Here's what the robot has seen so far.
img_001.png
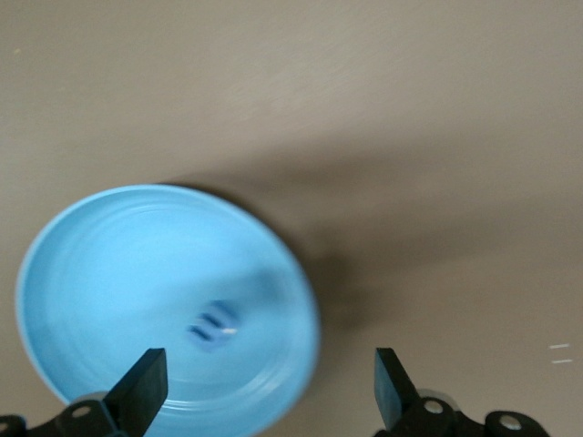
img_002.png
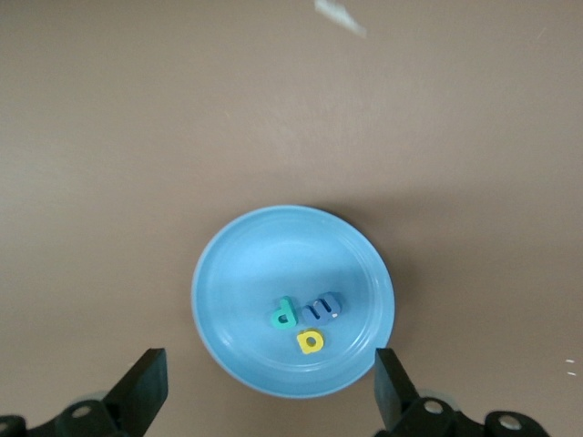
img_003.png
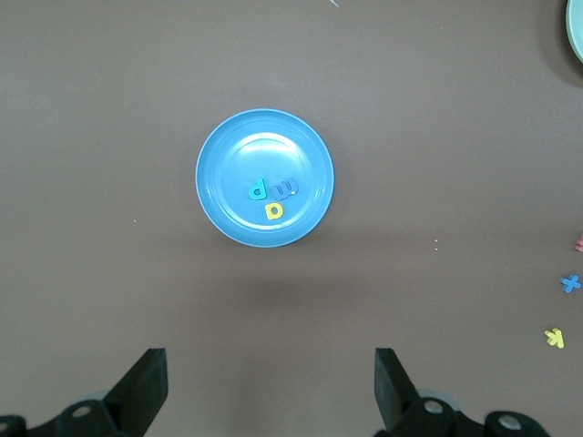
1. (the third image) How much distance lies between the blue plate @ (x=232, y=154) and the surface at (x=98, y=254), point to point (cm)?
26.5
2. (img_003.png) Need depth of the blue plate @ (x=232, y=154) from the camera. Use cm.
51.1
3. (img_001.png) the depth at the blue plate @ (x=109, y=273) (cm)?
24.2
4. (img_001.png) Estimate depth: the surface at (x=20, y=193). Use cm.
23.7
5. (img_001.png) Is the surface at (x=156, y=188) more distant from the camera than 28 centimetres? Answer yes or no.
No.
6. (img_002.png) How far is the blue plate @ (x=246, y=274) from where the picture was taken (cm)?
35.9
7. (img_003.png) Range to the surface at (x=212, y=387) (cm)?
58.9
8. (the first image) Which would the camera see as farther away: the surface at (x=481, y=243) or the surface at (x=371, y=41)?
surface at (x=481, y=243)
